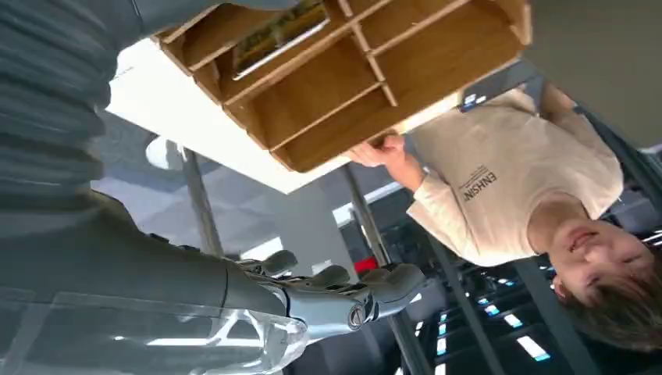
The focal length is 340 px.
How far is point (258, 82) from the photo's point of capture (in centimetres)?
22.8

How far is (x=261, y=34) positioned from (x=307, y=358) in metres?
3.870

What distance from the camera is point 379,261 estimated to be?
1.342 metres

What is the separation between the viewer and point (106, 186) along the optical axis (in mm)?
1721

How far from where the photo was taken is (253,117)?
0.269 metres

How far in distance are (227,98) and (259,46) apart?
0.058 meters

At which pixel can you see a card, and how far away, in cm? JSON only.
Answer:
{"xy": [281, 27], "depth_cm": 18.5}

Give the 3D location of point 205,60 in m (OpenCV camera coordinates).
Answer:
(-0.078, -0.080, 0.208)

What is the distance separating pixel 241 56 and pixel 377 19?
0.098m

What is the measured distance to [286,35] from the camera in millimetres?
178

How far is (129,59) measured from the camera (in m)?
0.279

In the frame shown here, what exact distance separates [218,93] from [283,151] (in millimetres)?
76

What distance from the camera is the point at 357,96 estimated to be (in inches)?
9.69

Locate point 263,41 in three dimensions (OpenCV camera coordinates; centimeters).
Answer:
(-3.8, -8.3, 18.8)

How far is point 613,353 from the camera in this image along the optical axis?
2497 mm

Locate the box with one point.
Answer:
[375,87]
